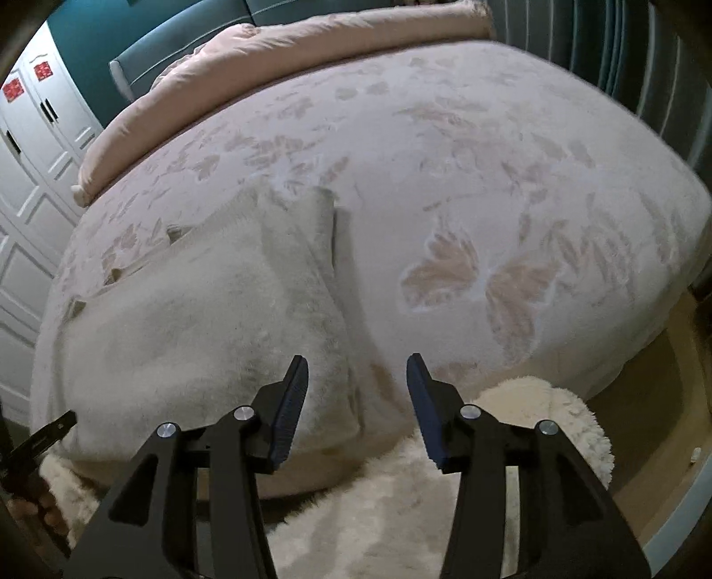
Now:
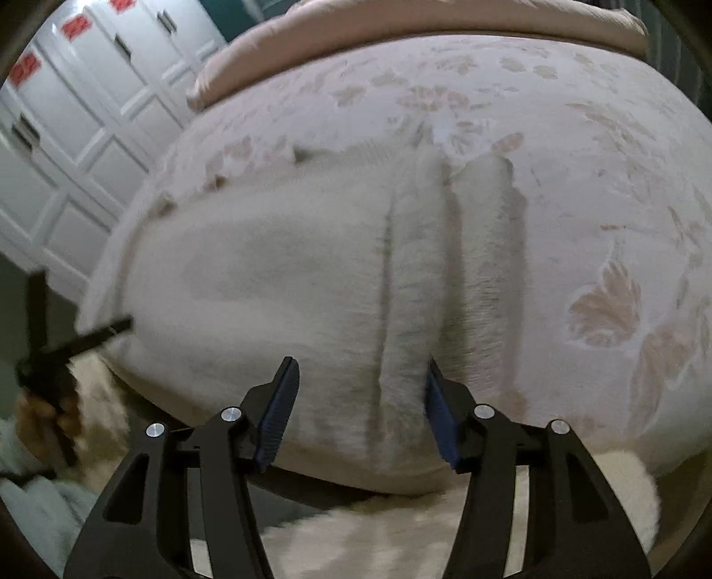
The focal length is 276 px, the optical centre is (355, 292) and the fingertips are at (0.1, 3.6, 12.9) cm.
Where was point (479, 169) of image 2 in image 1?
[300, 205]
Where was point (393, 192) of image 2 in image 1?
[247, 244]
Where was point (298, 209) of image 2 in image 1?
[180, 280]
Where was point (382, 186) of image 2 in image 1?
[238, 242]
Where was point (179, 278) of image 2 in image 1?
[103, 364]
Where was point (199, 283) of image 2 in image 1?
[117, 365]
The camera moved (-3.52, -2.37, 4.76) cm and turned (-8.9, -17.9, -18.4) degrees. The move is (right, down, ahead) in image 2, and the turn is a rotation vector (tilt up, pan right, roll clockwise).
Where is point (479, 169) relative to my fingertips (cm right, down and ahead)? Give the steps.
In image 1: (300, 205)
Lens distortion: too large to triangulate
Depth ≈ 16.8 cm
Right of the camera ≈ 8.8 cm
Down from the camera ≈ -8.8 cm
Offset = (right, down, depth) - fingertips = (8.8, -8.8, 16.8) - (0.1, 3.6, 12.9) = (8.7, -12.4, 3.9) cm
If I closed now, would that point be between the fingertips? no
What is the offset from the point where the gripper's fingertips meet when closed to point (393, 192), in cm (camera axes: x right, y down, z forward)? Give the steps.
In image 1: (247, 244)
Lens distortion: too large to triangulate
Depth ≈ 18.1 cm
Right of the camera ≈ 2.6 cm
Down from the camera ≈ -7.0 cm
Offset = (right, down, depth) - fingertips = (2.6, -7.0, 18.1) - (0.1, 3.6, 12.9) = (2.5, -10.6, 5.2) cm
If I closed now, would that point be between the fingertips? no
